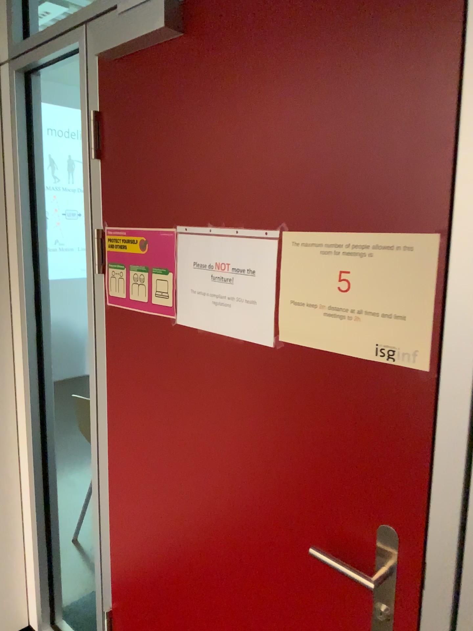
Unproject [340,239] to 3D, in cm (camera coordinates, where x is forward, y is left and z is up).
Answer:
(89, -18, 12)

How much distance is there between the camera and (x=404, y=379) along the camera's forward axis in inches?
33.0

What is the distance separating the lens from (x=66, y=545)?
86.1 inches

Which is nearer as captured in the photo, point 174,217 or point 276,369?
point 276,369

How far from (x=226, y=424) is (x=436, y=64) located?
2.56ft

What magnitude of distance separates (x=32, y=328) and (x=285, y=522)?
1.22m

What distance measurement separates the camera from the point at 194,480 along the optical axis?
4.07 feet

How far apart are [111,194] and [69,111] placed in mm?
658

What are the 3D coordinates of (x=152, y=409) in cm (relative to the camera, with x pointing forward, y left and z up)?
(133, 21, -25)

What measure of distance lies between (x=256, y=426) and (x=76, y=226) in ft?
3.86

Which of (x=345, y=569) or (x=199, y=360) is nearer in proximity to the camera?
(x=345, y=569)

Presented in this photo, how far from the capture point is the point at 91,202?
4.69 ft

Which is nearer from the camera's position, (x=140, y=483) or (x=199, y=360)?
(x=199, y=360)

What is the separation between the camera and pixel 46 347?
6.45 ft

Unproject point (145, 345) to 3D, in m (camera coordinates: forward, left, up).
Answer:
(1.32, 0.23, -0.09)

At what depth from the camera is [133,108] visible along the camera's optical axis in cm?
127

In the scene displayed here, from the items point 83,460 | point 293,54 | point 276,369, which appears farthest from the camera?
point 83,460

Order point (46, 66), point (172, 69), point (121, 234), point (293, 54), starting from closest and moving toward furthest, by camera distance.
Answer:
1. point (293, 54)
2. point (172, 69)
3. point (121, 234)
4. point (46, 66)

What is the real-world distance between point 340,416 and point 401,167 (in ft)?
1.42

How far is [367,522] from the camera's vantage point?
0.92m

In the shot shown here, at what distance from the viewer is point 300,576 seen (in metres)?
1.03

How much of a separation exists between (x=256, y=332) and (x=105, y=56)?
2.72ft

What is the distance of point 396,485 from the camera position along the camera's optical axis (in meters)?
0.87
